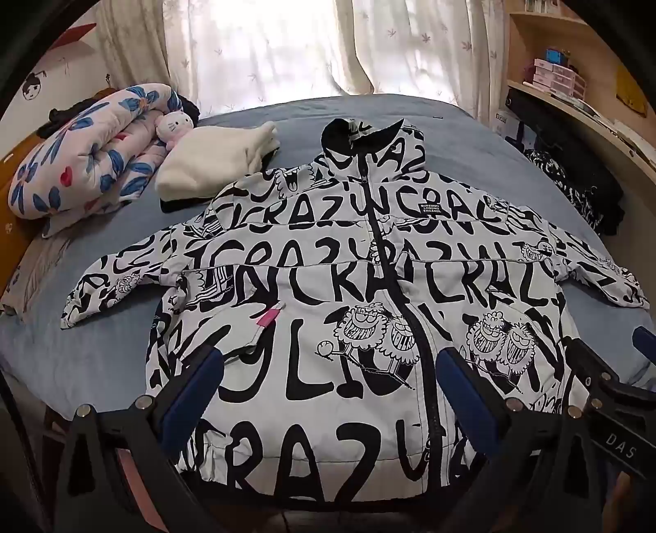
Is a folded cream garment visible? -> yes
